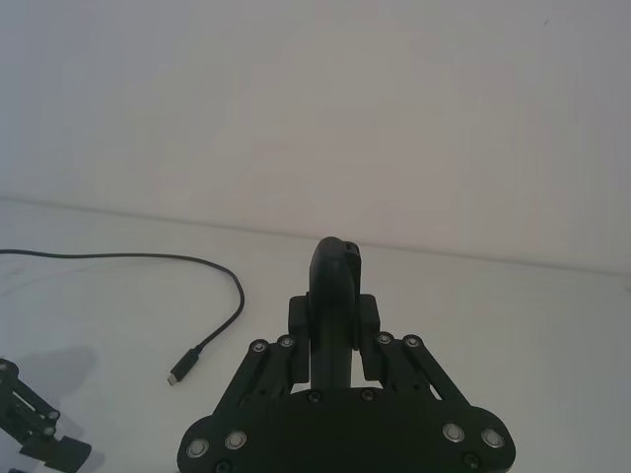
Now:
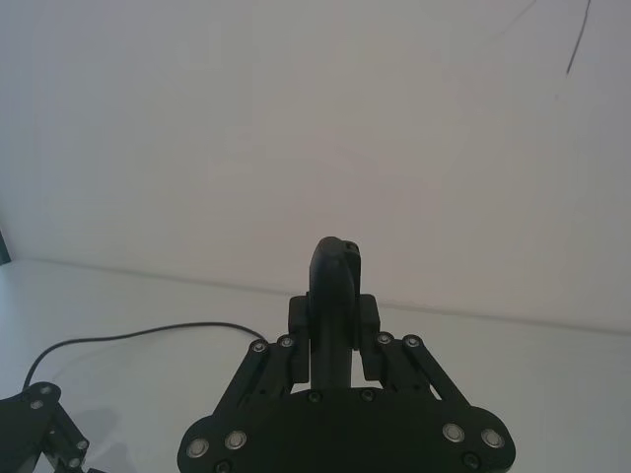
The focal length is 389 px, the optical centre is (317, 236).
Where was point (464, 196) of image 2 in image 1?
[444, 123]
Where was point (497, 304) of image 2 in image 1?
[467, 238]
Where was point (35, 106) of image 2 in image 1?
out of view
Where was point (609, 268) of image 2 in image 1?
[577, 201]
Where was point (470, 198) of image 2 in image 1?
[450, 125]
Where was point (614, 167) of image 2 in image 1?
[594, 95]
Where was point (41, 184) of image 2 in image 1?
out of view
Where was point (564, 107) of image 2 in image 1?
[553, 28]
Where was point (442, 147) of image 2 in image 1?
[425, 67]
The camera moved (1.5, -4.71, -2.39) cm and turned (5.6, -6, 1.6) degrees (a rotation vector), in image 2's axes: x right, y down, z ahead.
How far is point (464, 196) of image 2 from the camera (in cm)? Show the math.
Same point in image 1: (444, 123)
Lens distortion: small
With the camera's turn undone = (444, 123) rotated by (-5.6, 6, -1.6) degrees = (484, 155)
Disparity in y = 155 − 196 = -41 px
Pixels from centre = 155 − 236 = -81 px
Depth = (focal length × move down − pixels from centre × move ahead) / disparity = (389 × (-4.71) − (-81) × (-2.39)) / (-41) = (-1832.19 − 193.59) / (-41) = -2025.78 / (-41) = 49.4 cm
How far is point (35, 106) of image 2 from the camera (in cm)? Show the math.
Same point in image 1: out of view, so can't triangulate
Depth ≈ 64.1 cm
